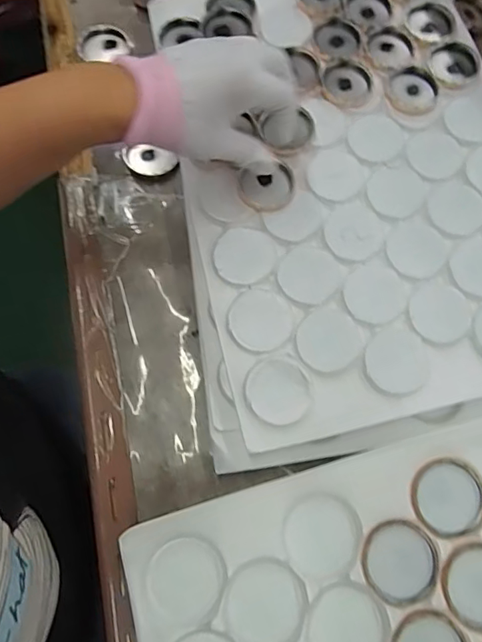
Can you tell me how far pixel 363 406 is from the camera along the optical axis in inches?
14.86

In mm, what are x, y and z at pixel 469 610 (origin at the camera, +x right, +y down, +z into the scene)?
(150, 190, 333)

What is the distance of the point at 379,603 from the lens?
33.4cm

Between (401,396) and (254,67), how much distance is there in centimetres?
26.1

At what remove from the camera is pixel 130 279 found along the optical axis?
43.3cm

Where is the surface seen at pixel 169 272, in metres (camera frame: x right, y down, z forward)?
(-0.062, -0.043, 0.437)

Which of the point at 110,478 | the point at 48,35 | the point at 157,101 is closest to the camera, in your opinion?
the point at 157,101

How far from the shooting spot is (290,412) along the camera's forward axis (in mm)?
375

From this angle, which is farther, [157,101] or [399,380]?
[399,380]

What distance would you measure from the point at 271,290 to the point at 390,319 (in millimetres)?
98

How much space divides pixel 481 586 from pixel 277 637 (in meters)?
0.138

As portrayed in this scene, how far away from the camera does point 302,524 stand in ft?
1.142

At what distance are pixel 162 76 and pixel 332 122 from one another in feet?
0.608

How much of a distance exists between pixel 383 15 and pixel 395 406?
14.76 inches

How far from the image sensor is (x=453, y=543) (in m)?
0.342

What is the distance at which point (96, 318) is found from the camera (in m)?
0.420

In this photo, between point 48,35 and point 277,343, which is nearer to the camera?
point 277,343

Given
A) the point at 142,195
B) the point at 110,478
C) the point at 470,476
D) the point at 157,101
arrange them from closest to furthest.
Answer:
the point at 157,101
the point at 470,476
the point at 110,478
the point at 142,195

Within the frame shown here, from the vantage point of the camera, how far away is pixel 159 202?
17.96 inches

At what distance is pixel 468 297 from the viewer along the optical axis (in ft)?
1.306

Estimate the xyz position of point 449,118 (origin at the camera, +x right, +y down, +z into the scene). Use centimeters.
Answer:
(19.0, -18.6, 43.8)

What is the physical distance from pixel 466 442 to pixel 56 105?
359 mm

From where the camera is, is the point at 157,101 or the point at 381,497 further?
the point at 381,497
